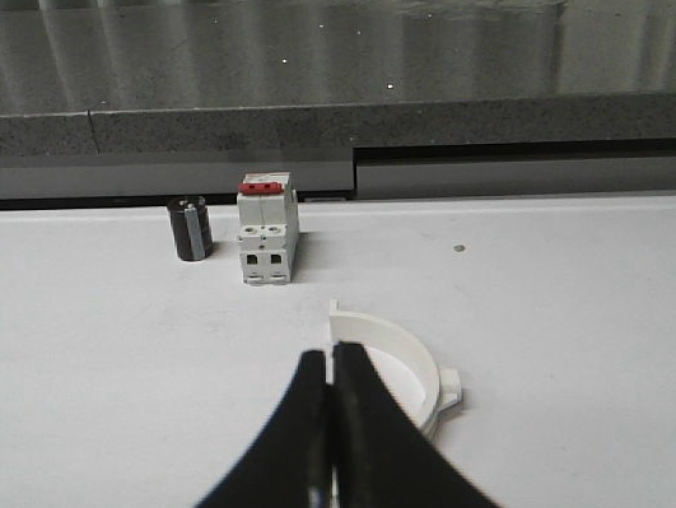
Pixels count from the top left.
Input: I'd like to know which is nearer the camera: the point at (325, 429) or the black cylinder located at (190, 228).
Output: It's the point at (325, 429).
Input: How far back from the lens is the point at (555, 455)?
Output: Around 32.6 centimeters.
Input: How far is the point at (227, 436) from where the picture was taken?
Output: I'd estimate 34.7 centimeters.
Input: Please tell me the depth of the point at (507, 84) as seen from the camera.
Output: Roughly 54.3 centimeters.
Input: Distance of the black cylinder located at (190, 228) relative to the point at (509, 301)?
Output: Approximately 24.6 centimeters.
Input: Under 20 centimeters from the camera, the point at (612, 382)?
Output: Nope.
